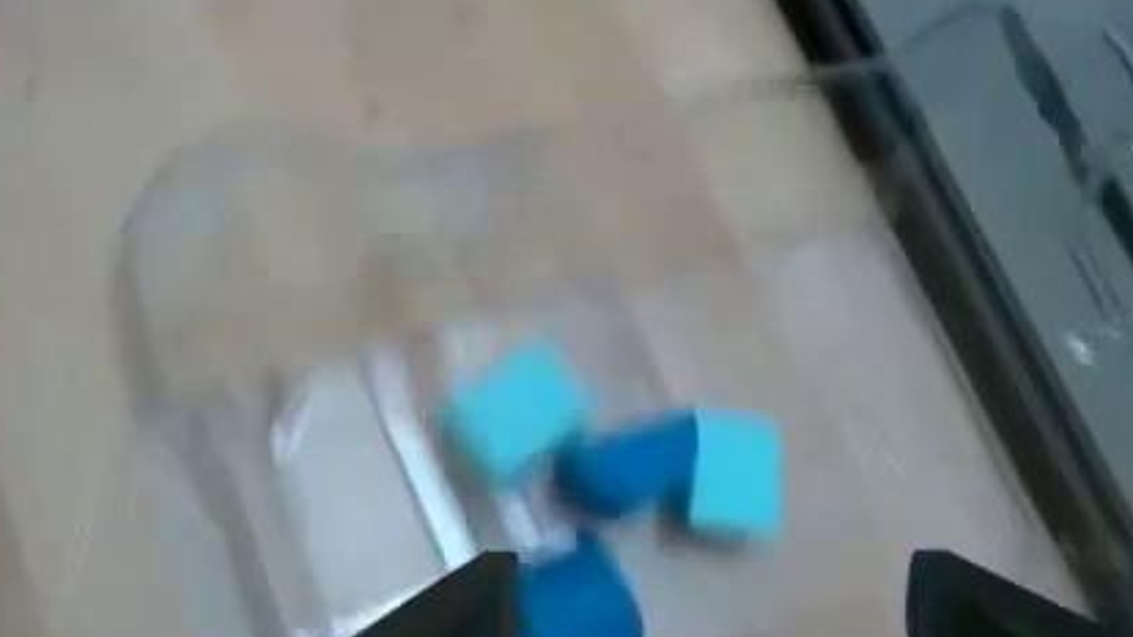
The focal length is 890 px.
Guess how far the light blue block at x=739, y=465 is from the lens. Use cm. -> 26.7 cm
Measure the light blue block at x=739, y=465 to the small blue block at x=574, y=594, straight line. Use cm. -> 6.3 cm
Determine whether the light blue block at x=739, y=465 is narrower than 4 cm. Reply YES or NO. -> YES
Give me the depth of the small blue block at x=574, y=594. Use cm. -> 24.3 cm
